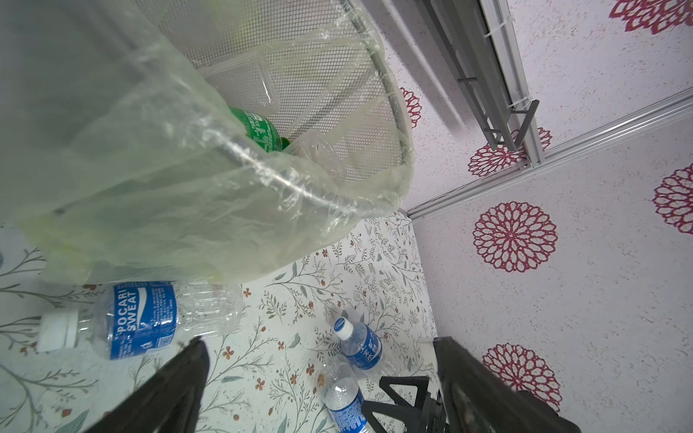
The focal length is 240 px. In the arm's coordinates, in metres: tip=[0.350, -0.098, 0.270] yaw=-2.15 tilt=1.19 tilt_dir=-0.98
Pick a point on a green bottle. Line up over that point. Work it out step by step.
Green bottle: at (258, 128)
Spot straight below the gripper: (155, 367)
Error right in the image ≈ -0.014 m, ignoring height (the point only appears right of the landing spot because of the viewpoint)
Error up in the image ≈ 0.183 m
Image right, in the arm's axes = (cos(yaw), sin(yaw)) = (cos(-2.15), sin(-2.15)) = (-0.547, -0.837)
Image up, in the arm's axes = (-sin(yaw), cos(yaw)) = (0.837, -0.547)
Move = error right × image right + error up × image up = -0.014 × (-0.547, -0.837) + 0.183 × (0.837, -0.547) = (0.161, -0.088) m
New position = tip + move = (0.350, -0.098) + (0.161, -0.088) = (0.511, -0.186) m
Distance to move = √(0.161² + (-0.088)²) = 0.183 m
Lined up before moving (within 0.02 m)? 0.183 ≥ 0.02, so no
